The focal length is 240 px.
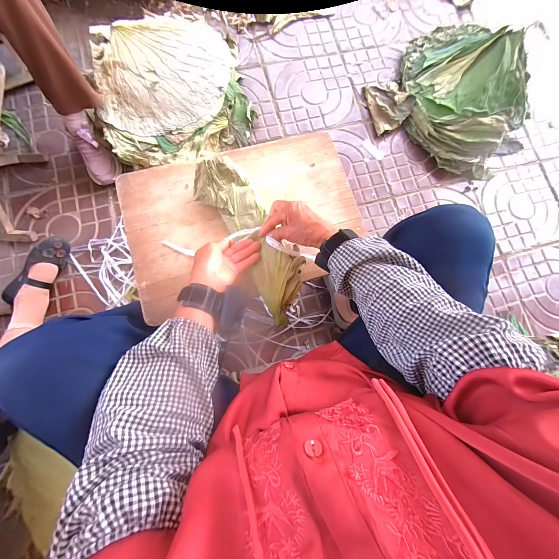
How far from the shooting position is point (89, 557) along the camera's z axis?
0.175 meters

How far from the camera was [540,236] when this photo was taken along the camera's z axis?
85.8cm

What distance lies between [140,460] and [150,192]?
1.575 ft

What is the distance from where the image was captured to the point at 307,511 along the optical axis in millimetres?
156

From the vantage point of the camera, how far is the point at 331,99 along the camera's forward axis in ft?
2.912

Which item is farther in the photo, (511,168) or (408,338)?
(511,168)

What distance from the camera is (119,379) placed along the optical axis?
0.279 metres

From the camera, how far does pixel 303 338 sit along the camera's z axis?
2.501 ft

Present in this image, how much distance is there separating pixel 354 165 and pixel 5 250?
3.805 ft

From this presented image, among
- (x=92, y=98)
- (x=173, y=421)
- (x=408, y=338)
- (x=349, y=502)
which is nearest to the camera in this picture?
(x=349, y=502)

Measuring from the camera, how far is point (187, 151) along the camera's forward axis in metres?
0.764

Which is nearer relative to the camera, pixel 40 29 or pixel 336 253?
pixel 336 253

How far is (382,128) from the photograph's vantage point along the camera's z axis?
0.859 meters

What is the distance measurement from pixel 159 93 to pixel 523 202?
129.1 cm

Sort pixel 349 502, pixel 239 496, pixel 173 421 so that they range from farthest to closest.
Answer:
pixel 173 421 → pixel 239 496 → pixel 349 502

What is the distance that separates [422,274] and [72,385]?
1.484 ft

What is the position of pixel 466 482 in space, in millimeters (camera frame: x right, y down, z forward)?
(118, 127, 152)

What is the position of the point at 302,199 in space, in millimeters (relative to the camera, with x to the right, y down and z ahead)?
(52, -179, 540)

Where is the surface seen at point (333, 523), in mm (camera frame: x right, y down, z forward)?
(33, 149, 148)

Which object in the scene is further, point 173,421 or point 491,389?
point 173,421

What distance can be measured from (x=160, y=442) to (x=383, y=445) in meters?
0.208

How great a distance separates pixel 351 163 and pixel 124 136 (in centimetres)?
72.6

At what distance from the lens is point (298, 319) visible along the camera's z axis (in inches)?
30.07
